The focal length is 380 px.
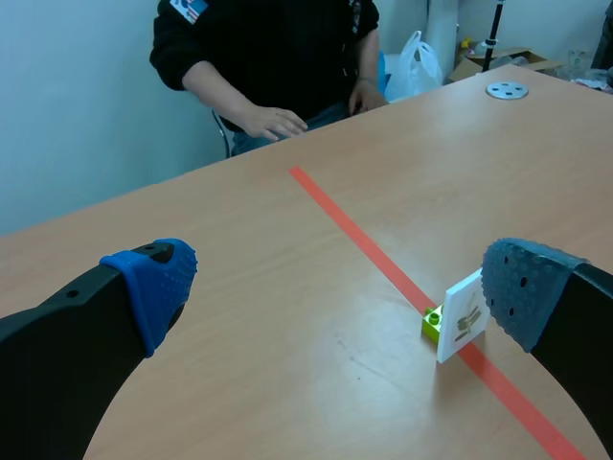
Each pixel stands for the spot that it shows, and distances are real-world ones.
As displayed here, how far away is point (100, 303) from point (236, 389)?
30.1 centimetres

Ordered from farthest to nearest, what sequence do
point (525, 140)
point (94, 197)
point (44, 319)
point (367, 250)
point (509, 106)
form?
point (94, 197) → point (509, 106) → point (525, 140) → point (367, 250) → point (44, 319)

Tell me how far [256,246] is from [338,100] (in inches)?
25.58

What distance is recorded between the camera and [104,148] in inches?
36.83

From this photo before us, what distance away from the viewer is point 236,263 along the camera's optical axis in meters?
0.468

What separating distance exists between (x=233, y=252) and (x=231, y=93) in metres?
0.487

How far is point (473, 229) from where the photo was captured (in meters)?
0.468

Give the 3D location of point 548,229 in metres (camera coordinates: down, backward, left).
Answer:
(-0.009, -0.456, -0.291)

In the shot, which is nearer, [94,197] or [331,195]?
[331,195]

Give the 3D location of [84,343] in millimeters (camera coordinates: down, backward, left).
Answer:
(21, -73, 44)

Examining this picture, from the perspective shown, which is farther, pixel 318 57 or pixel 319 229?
pixel 318 57

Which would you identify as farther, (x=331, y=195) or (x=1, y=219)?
(x=1, y=219)

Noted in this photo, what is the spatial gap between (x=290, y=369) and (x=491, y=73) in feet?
2.605

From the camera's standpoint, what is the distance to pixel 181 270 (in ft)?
0.346

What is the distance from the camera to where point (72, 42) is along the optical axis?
2.573ft

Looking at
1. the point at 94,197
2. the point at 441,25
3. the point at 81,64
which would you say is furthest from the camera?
the point at 441,25

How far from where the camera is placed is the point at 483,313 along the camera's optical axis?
1.149 feet

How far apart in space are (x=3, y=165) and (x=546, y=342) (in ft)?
3.383

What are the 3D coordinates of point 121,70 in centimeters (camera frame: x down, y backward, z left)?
(-39.0, -87.1, 44.0)

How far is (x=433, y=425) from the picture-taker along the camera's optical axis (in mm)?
309

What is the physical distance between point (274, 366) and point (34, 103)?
810 mm

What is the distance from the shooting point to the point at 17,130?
79.4 centimetres

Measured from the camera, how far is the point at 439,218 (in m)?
0.490
